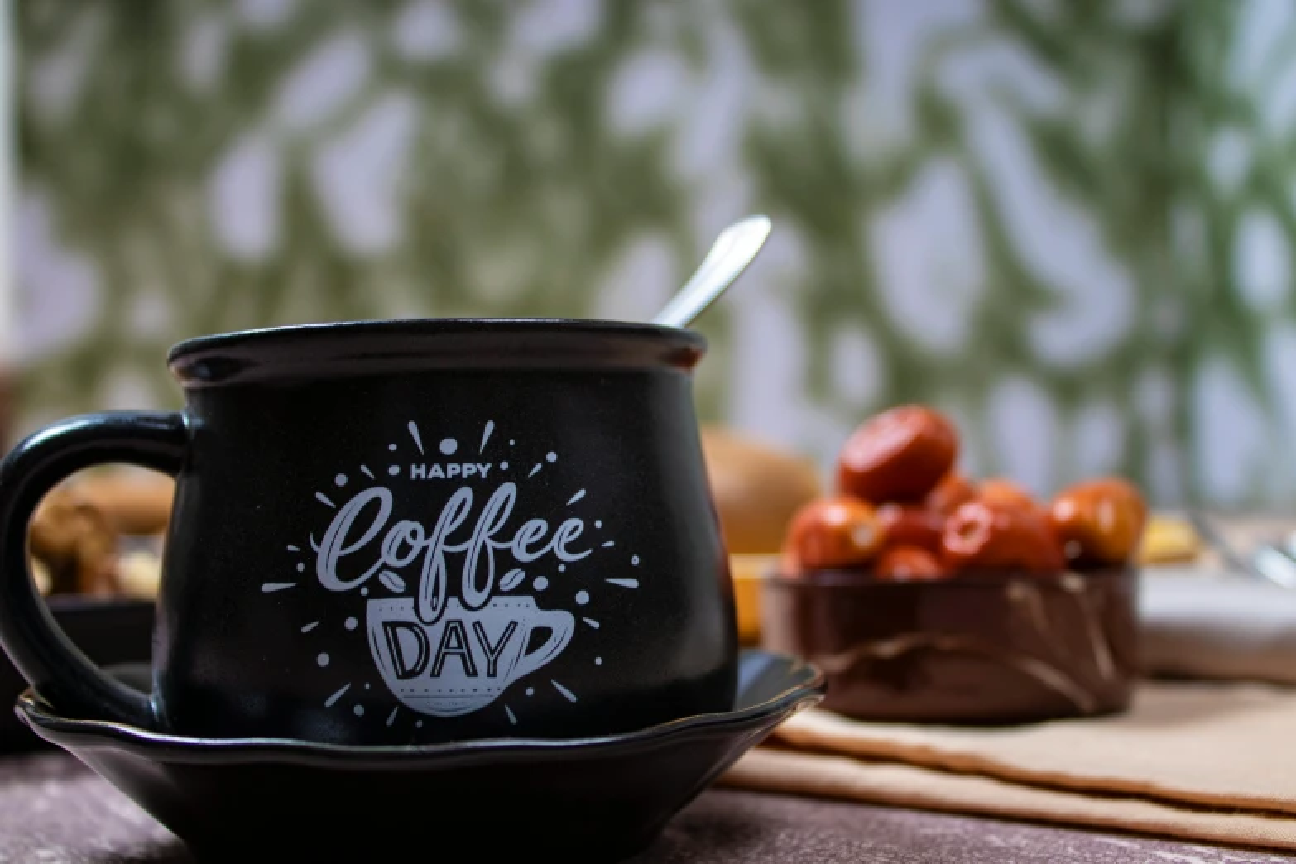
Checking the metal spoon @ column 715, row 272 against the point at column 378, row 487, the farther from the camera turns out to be the metal spoon @ column 715, row 272.
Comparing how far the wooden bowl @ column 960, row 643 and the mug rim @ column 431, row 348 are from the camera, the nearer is the mug rim.
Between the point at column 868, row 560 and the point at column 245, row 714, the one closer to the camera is the point at column 245, row 714.
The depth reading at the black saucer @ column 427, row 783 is 31.1 centimetres.
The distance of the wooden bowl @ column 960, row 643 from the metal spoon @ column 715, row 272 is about 12.8 centimetres.
